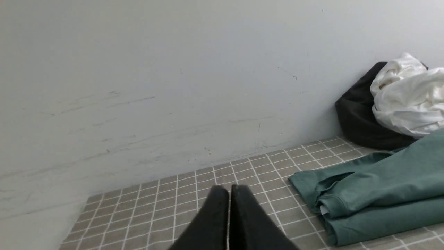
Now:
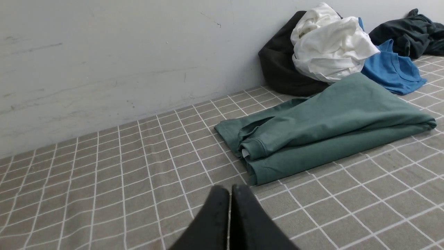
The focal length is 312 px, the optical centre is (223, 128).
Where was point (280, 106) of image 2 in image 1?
[360, 160]
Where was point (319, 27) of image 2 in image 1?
[402, 78]
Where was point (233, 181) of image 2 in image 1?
[310, 239]
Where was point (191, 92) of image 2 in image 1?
[265, 141]
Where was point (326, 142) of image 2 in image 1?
[416, 205]
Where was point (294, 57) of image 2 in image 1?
[374, 108]
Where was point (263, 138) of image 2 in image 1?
[343, 195]
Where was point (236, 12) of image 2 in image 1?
[312, 65]
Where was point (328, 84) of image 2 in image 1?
[414, 138]
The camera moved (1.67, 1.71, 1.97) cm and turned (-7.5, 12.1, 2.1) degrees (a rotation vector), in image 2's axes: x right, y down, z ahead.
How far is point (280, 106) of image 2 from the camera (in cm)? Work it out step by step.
Same point in image 1: (360, 160)
Lens distortion: small
Corrected for the turn = (360, 160) rotated by (7.5, -12.1, -2.1) degrees = (287, 115)
Disparity in y = 115 - 106 = 9 px, too small to triangulate
Estimated depth: about 69.5 cm
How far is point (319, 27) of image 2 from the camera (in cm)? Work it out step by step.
Same point in image 1: (402, 78)
Lens distortion: small
Corrected for the turn = (402, 78) rotated by (7.5, -12.1, -2.1) degrees = (324, 36)
Disparity in y = 36 - 27 = 9 px, too small to triangulate
Estimated depth: about 69.9 cm
